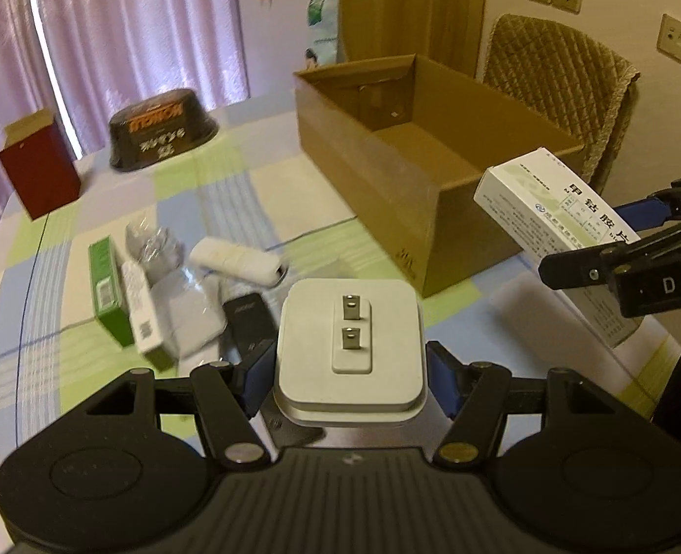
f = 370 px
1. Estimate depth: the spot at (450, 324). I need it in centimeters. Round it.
around 33 cm
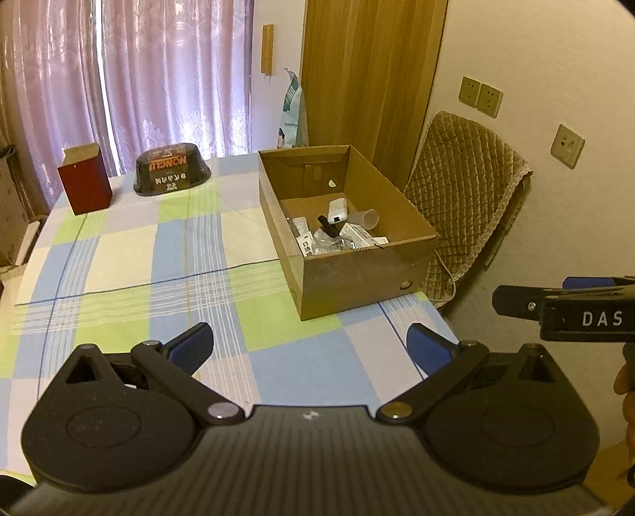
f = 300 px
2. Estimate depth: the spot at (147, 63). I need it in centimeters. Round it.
around 112 cm
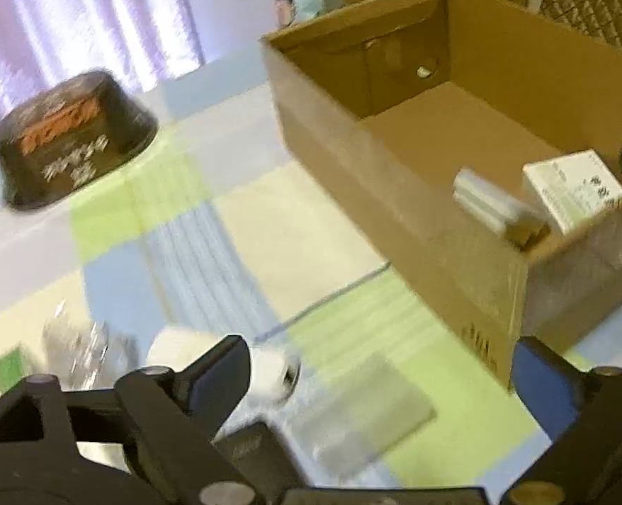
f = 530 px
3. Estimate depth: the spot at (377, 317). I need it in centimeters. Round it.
around 38 cm
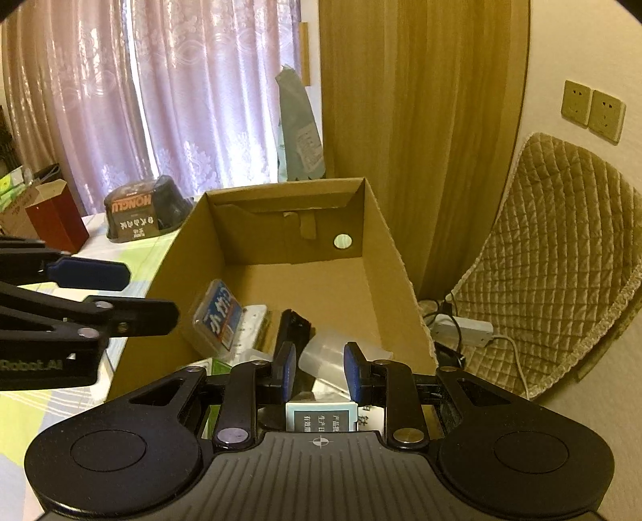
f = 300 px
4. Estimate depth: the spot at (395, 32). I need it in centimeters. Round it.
around 43 cm
